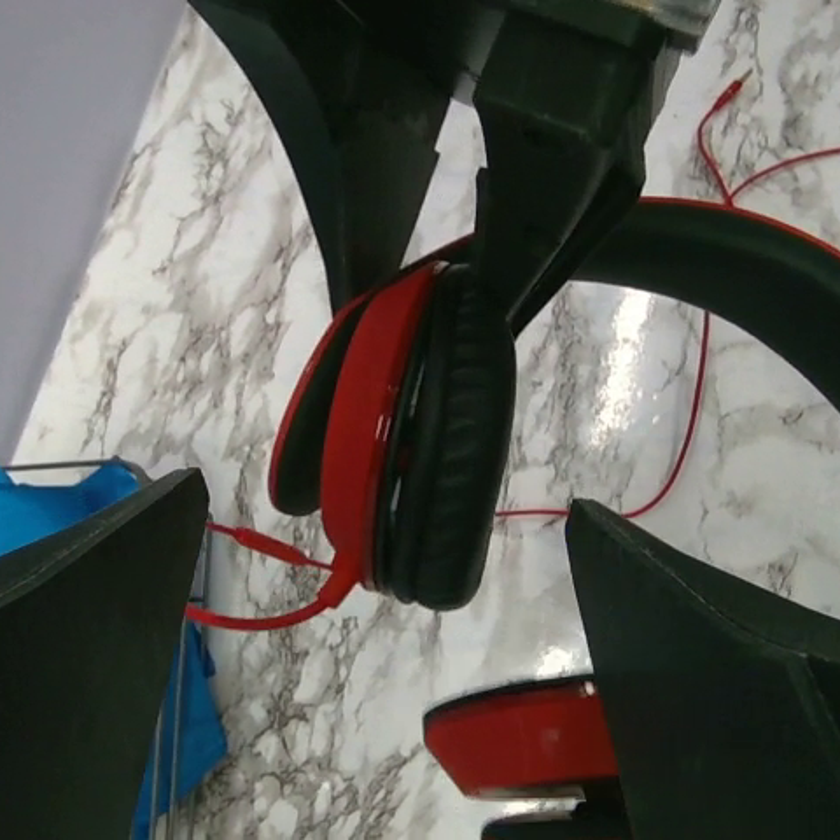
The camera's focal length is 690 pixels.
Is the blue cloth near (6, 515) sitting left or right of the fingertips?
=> left
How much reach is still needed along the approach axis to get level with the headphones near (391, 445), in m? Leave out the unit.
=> 0.007
